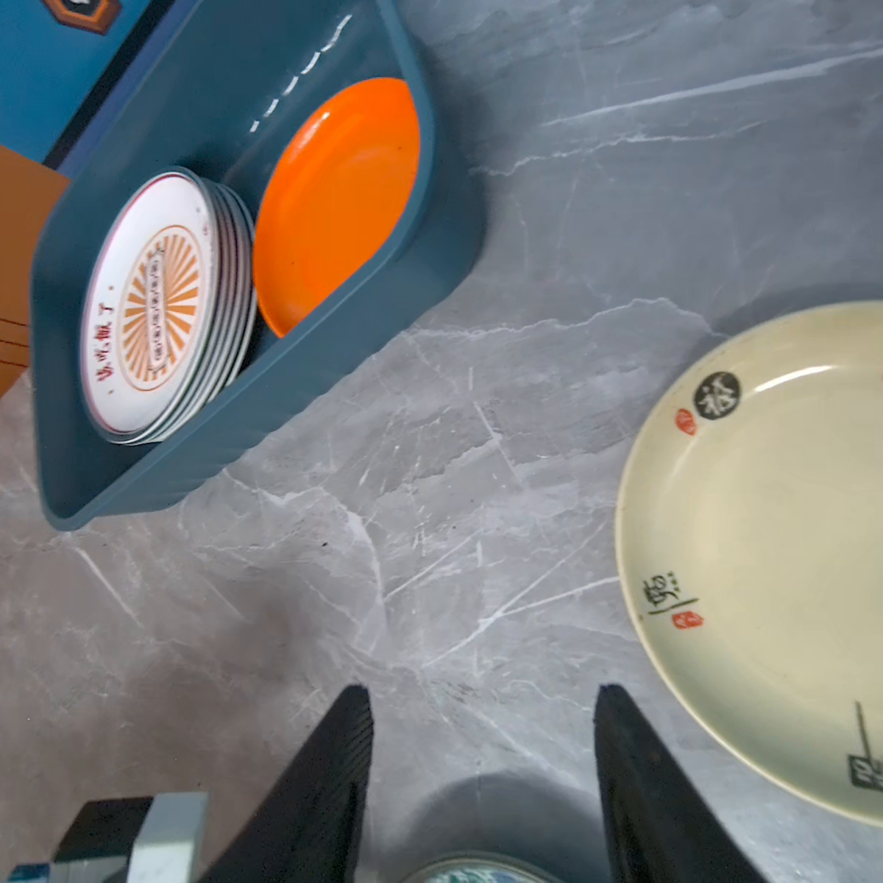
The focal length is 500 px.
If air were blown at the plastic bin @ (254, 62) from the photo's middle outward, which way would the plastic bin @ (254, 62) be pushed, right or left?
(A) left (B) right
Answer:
A
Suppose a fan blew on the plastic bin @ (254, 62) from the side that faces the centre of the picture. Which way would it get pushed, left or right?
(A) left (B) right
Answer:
A
